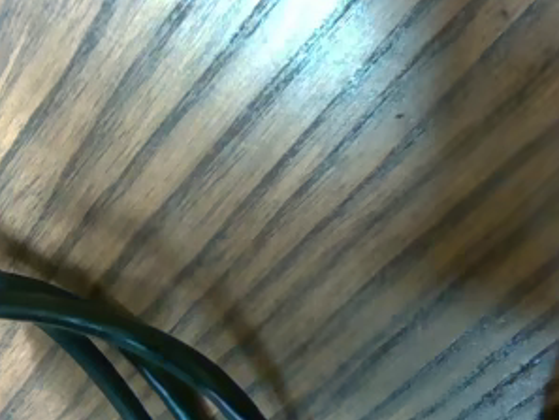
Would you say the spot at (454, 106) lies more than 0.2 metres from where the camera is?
no
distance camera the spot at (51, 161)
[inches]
I'd estimate 4.0 inches.
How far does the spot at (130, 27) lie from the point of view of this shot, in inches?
Roughly 3.5 inches from the viewpoint.
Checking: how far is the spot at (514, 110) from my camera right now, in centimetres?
It's 8.1 centimetres away.
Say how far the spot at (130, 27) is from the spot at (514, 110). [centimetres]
Estimated: 5.5 centimetres.
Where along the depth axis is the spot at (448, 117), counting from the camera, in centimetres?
It's 8.3 centimetres away.
